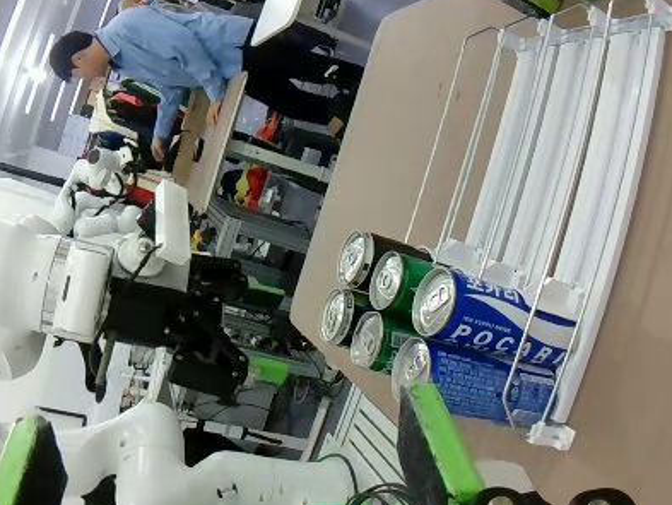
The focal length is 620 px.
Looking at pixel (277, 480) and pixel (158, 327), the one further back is pixel (277, 480).
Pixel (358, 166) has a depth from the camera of 132 centimeters.
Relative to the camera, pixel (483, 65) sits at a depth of 91 centimeters.
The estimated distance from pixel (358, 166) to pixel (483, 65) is 46 centimeters.
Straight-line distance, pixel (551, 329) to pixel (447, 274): 12 centimeters.
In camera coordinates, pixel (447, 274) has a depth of 53 centimeters.
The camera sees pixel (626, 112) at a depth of 61 centimeters.
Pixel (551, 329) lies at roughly 56 centimeters from the camera.
